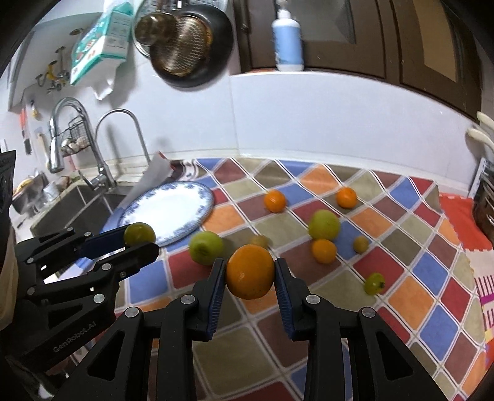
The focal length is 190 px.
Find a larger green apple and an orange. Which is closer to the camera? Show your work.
Larger green apple: pixel (206, 244), depth ≈ 24.6 cm
Orange: pixel (251, 266), depth ≈ 10.8 cm
Compare the depths: 10.8 < 24.6
Closer to the camera: orange
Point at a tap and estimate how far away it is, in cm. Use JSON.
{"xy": [105, 179], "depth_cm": 53.7}
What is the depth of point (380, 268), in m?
0.224
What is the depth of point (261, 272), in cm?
10.7
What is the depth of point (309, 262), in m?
0.254
